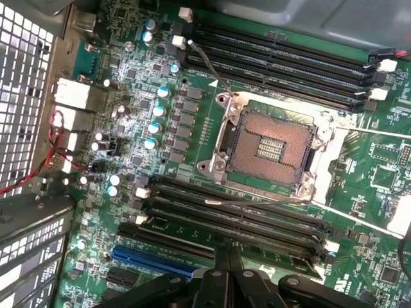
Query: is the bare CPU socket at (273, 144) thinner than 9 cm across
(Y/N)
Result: Y
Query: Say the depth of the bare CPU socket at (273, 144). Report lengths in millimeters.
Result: 200
